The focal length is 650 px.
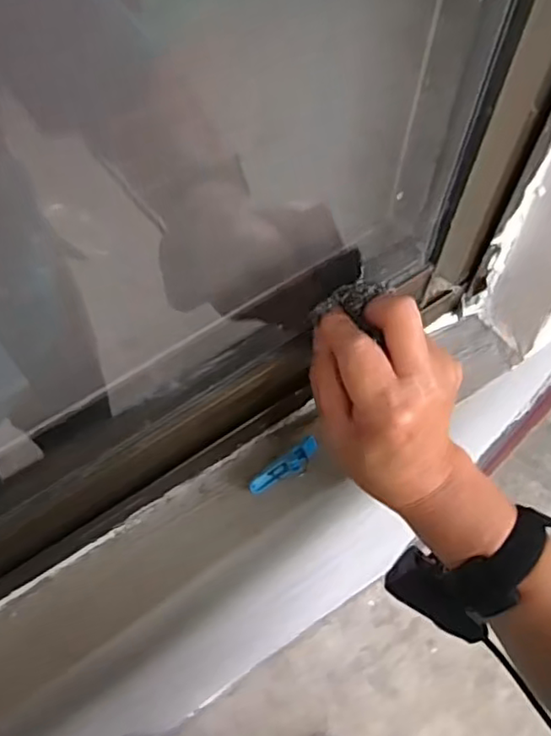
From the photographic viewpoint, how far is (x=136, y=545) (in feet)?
1.315

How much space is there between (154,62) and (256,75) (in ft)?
0.261

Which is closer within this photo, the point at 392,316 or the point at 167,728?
the point at 392,316

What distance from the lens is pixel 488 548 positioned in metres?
0.358

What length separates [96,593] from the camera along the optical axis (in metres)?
0.389

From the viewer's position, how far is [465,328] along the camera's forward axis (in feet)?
1.597

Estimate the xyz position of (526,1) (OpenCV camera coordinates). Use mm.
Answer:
(96, -136, 271)

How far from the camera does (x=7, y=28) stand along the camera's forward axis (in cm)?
50.1

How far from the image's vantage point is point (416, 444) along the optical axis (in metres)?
0.339

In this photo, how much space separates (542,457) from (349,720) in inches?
31.25

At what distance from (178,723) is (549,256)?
1.159 meters

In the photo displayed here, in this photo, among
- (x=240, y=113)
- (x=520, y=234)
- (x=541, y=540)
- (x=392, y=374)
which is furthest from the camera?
(x=240, y=113)

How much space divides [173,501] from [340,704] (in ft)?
3.472

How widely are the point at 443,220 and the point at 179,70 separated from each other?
0.288m

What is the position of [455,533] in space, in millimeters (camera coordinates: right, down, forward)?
(103, 96, 362)

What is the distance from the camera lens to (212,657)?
4.124 ft

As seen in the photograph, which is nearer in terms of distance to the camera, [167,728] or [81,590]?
[81,590]

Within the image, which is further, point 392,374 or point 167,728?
point 167,728

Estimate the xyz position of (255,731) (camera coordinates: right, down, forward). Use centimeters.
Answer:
(-4.0, 73.2, 121.9)

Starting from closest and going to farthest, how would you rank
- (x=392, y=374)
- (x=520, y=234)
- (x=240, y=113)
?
(x=392, y=374), (x=520, y=234), (x=240, y=113)

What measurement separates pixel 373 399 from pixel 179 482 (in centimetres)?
14.3

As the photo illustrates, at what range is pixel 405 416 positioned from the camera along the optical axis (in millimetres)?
326

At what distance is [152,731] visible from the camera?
1.174 meters
